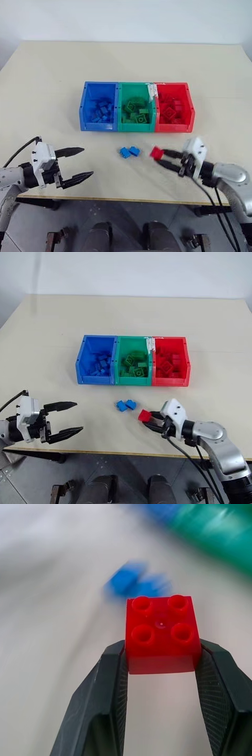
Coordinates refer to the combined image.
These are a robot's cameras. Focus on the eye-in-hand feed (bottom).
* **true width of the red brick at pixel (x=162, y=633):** 3.0 centimetres
